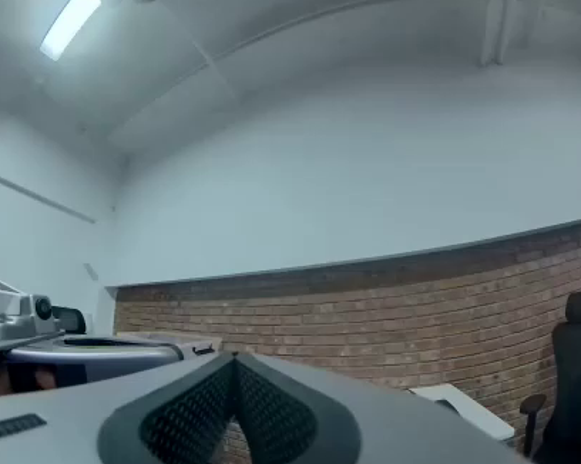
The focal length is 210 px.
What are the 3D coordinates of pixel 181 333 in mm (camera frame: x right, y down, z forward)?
(-791, 769, 1362)

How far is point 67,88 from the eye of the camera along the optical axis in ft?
4.065

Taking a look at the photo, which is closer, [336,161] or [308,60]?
[336,161]

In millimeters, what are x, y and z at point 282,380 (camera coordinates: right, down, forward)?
(-1, 58, 74)

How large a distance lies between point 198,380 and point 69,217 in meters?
2.566

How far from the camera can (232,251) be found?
1.327m

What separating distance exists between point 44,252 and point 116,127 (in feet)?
5.231

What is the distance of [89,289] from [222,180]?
1778mm

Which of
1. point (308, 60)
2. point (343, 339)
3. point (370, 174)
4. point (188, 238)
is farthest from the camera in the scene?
point (308, 60)

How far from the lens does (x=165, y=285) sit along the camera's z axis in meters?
1.567

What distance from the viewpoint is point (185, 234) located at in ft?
4.937

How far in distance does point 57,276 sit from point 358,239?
2495 millimetres

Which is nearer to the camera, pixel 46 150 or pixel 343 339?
pixel 343 339

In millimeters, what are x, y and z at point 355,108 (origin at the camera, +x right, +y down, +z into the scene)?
(477, -850, 1445)

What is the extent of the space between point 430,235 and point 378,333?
0.556m

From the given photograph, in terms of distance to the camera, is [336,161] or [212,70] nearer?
[336,161]

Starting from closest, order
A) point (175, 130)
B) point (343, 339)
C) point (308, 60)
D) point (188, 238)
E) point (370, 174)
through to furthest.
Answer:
point (343, 339) < point (370, 174) < point (188, 238) < point (308, 60) < point (175, 130)

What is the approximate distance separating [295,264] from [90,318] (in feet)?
6.784

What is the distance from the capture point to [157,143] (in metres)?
2.155

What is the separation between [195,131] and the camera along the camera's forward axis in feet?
6.375

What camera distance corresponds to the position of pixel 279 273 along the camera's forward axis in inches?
52.42

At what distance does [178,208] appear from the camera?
162.7cm

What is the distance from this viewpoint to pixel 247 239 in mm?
1327
